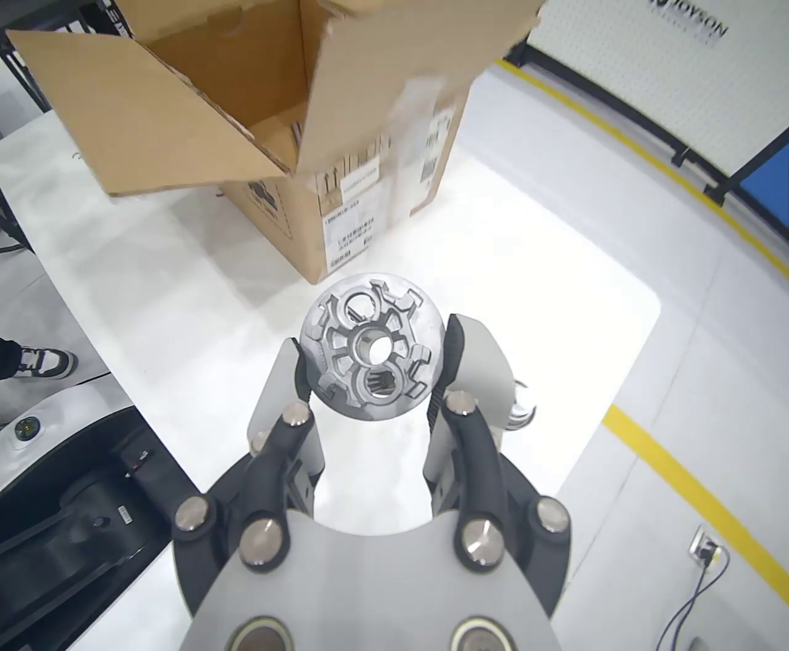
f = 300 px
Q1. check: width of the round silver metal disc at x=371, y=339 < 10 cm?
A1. yes

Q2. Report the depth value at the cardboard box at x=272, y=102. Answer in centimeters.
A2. 46.0 cm

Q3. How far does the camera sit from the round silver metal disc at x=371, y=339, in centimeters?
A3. 11.7 cm

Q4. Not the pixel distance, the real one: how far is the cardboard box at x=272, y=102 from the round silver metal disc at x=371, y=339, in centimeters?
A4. 53.5 cm

